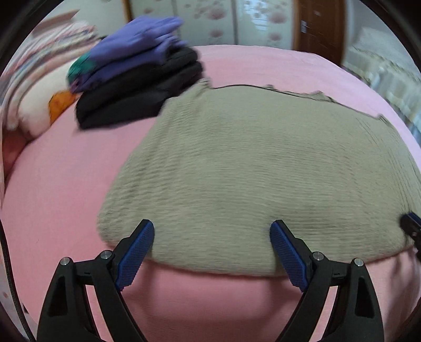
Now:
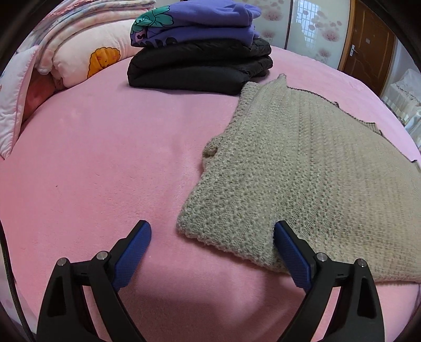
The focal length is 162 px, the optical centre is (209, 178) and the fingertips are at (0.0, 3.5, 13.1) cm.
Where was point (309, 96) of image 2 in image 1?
[229, 90]
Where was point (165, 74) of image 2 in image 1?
[104, 111]
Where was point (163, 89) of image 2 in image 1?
[105, 126]
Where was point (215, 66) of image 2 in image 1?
[138, 94]
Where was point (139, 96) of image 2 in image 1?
[87, 139]
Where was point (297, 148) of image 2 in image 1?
[198, 152]
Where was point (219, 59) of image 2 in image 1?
[139, 86]
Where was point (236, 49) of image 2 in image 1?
[151, 72]
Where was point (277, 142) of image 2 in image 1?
[174, 153]
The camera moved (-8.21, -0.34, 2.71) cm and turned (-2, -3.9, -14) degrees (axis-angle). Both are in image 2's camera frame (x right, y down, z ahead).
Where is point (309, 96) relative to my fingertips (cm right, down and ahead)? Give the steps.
Match in image 1: (229, 90)
Lens distortion: too large to triangulate
Estimated depth ≈ 21.4 cm
Right of the camera ≈ 17.2 cm
Down from the camera ≈ -14.1 cm
From the fingertips = (right, down, depth) − fingertips = (17.2, -14.1, 21.4) − (0.0, 3.5, 13.1) = (17.2, -17.6, 8.3) cm
Between the fingers? no
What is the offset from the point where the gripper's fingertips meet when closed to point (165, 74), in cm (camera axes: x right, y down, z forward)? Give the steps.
Match in image 1: (104, 111)
Lens distortion: too large to triangulate
Estimated depth ≈ 23.3 cm
Right of the camera ≈ -7.7 cm
Down from the camera ≈ -18.1 cm
From the fingertips = (right, down, depth) − fingertips = (-7.7, -18.1, 23.3) − (0.0, 3.5, 13.1) = (-7.7, -21.6, 10.2) cm
Between the fingers? no
